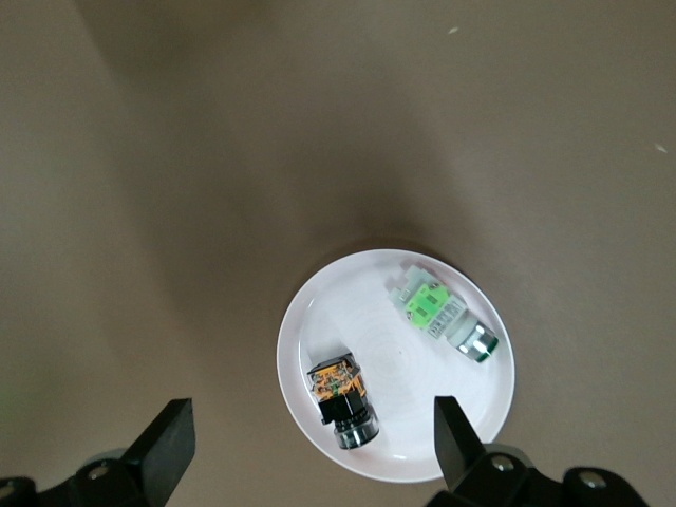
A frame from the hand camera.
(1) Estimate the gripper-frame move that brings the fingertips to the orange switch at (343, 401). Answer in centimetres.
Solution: Right by 1.5 centimetres; down by 6.8 centimetres; forward by 13.8 centimetres.
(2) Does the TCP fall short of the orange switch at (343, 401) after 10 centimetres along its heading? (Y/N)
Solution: Y.
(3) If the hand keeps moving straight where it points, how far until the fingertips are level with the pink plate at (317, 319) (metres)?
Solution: 0.171 metres.
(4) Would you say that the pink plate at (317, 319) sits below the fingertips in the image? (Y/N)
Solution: N.
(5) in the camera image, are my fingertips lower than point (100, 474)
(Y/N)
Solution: N.
